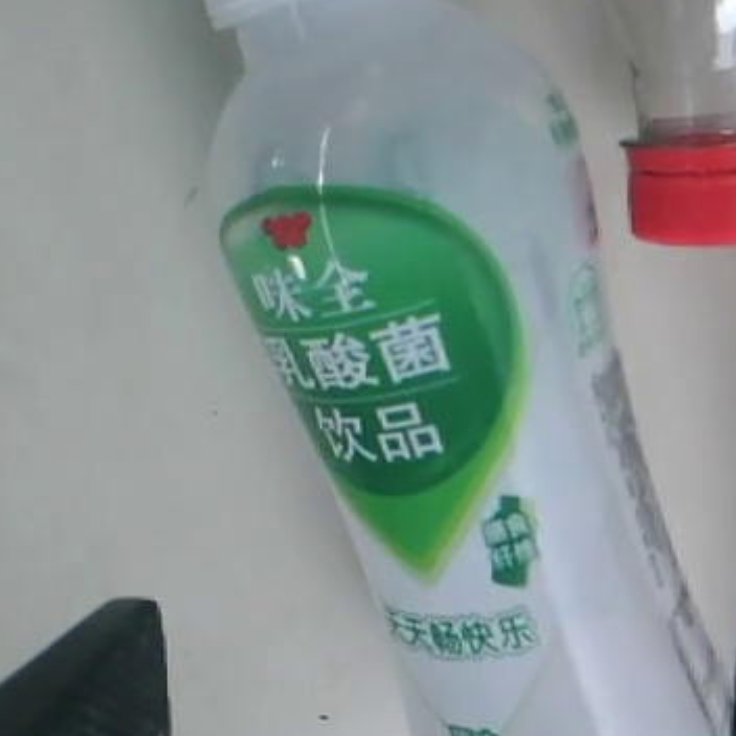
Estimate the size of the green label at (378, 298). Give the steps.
True size ~ 5.4 cm
Edge pixels: (322, 189), (480, 498)
Apparent size = sqrt((480 - 322)**2 + (498 - 189)**2) = 347 px
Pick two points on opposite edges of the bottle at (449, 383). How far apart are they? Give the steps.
True size ~ 5.3 cm
Edge pixels: (303, 423), (610, 341)
Apparent size = sqrt((610 - 303)**2 + (423 - 341)**2) = 318 px
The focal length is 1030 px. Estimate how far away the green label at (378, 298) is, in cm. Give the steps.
Distance = focal length * true size / apparent size = 1030 * 5.4 / 347 = 16.0 cm
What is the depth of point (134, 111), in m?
0.199
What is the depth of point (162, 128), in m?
0.200
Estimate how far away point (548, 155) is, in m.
0.159
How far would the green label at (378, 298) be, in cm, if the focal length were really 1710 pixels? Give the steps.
Distance = focal length * true size / apparent size = 1710 * 5.4 / 347 = 26.6 cm
